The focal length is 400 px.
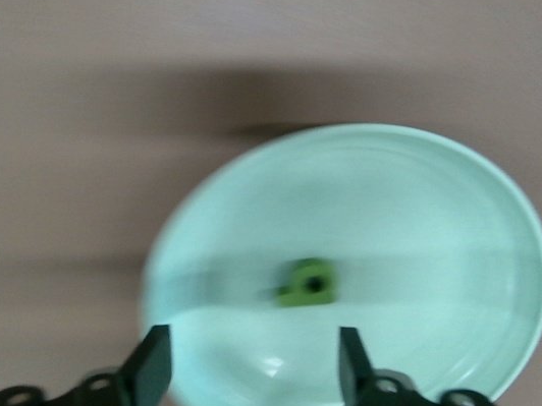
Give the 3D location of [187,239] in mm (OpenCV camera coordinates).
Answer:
(-40, 18, 190)

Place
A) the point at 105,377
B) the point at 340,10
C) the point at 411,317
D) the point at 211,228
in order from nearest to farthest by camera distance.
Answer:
the point at 105,377, the point at 340,10, the point at 211,228, the point at 411,317

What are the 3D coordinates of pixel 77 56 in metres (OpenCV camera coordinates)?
(-0.085, -0.065, 0.176)

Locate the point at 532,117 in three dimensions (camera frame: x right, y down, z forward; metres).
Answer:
(0.126, -0.041, 0.184)

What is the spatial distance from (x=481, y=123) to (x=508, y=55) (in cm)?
3.2

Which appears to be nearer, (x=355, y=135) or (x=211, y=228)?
(x=355, y=135)

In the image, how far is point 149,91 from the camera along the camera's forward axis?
0.181m

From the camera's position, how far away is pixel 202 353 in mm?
214

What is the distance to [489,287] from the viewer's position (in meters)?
0.208

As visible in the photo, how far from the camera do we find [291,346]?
0.225 meters

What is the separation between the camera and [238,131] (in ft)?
0.614

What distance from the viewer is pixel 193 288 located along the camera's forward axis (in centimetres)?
20.4

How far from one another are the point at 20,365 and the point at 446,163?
263mm

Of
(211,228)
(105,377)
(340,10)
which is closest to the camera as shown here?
(105,377)

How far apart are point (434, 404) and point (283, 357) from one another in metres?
0.129

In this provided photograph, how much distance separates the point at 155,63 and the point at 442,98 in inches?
5.22

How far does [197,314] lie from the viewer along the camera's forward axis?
0.208 m

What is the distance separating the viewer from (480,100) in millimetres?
181

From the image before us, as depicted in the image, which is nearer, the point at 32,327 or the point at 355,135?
the point at 355,135

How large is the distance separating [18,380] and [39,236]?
0.101 m

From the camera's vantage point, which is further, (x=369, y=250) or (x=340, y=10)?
(x=369, y=250)

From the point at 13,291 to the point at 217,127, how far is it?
146 millimetres

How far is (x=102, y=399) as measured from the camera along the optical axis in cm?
10.8
